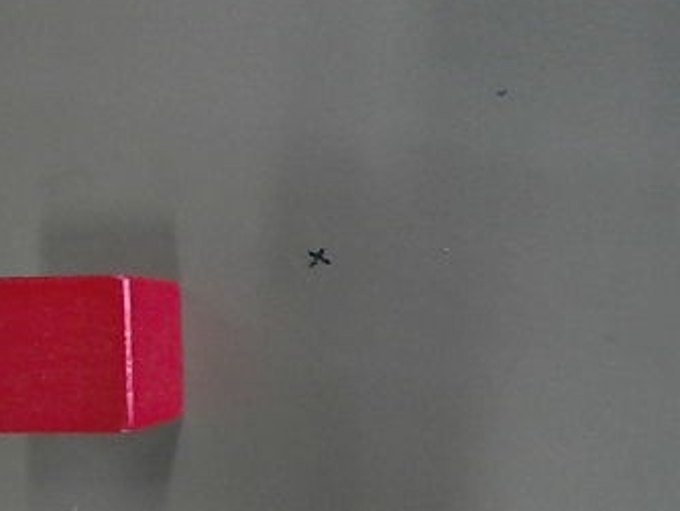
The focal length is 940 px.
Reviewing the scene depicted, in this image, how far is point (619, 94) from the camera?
321 millimetres

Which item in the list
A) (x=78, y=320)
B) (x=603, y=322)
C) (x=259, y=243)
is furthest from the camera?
(x=259, y=243)

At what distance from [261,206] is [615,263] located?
12.5 centimetres

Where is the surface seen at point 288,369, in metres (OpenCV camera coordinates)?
(-0.018, 0.041, 0.334)

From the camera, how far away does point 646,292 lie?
316 mm

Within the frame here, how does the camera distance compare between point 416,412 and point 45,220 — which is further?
point 45,220

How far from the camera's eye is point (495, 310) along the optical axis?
0.32 m

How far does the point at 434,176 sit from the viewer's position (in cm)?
33.0

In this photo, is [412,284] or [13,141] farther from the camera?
[13,141]

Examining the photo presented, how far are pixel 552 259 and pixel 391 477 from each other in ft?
0.31

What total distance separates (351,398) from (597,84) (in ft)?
0.45

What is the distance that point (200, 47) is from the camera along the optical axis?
0.35 m

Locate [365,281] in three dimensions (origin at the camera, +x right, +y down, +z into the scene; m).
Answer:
(0.009, 0.009, 0.332)

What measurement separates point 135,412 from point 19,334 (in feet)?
0.14

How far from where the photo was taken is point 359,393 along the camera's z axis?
33.0 centimetres

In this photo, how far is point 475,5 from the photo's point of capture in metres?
0.33

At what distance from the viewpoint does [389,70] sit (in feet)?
1.10

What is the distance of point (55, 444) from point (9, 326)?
68mm

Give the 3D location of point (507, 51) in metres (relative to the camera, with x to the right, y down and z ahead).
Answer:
(0.058, -0.070, 0.328)

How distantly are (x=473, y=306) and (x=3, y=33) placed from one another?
0.647ft

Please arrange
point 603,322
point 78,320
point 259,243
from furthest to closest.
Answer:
point 259,243 > point 603,322 > point 78,320

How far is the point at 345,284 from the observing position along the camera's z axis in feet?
1.09

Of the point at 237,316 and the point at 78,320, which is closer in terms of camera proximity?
the point at 78,320
